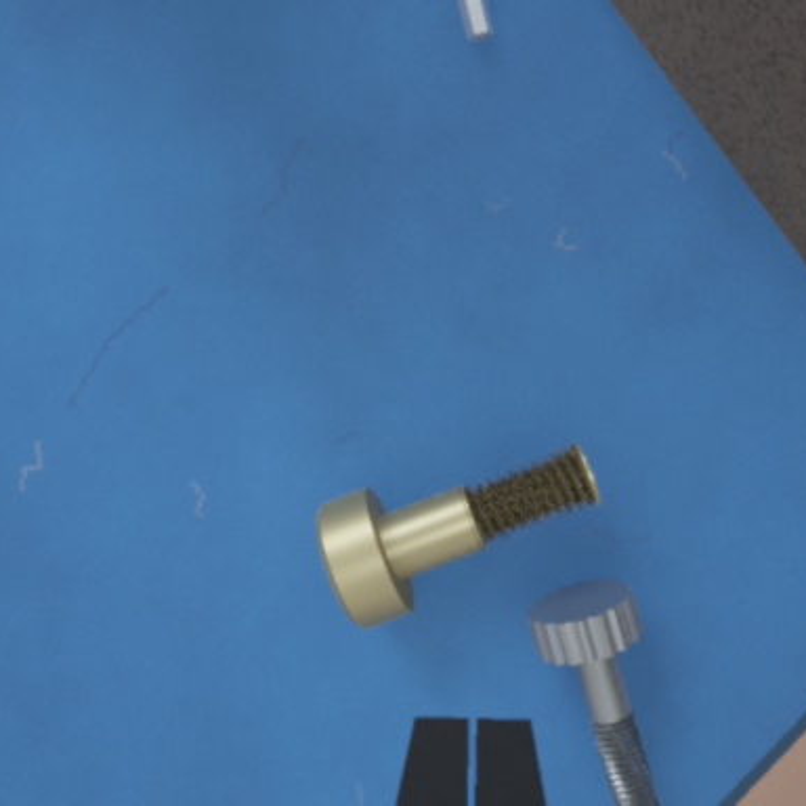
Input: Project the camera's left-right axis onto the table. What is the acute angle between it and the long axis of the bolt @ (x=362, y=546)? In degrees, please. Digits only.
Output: 22
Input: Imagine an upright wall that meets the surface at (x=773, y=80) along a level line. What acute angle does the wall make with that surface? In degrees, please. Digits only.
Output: 0
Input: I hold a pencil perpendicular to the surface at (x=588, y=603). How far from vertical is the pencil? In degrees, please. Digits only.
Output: 90
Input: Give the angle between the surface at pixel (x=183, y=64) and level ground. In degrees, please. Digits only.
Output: 0
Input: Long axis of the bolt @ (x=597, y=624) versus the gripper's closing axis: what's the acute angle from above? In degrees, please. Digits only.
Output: 73
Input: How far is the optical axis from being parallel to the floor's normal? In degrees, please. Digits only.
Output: 7
